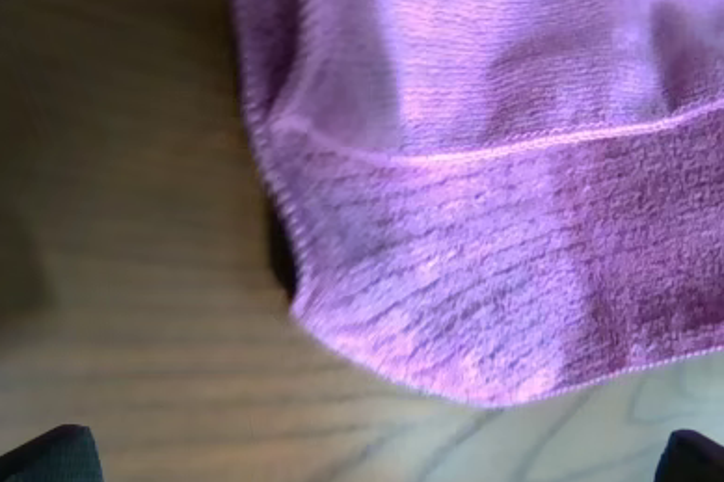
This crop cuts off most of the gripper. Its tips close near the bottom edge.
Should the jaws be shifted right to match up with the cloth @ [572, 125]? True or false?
true
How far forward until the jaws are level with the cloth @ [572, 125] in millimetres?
115
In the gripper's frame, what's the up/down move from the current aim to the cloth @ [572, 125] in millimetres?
up: 23
